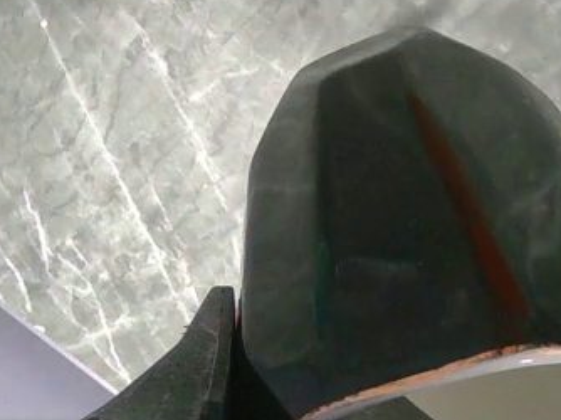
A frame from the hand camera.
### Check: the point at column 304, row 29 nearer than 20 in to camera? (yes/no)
yes

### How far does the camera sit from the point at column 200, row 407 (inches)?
3.2 in

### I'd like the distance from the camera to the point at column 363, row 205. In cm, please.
10.1 cm

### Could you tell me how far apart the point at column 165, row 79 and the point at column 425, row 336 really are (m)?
0.187 m

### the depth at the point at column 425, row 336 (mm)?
80 mm

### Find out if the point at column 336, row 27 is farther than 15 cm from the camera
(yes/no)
yes

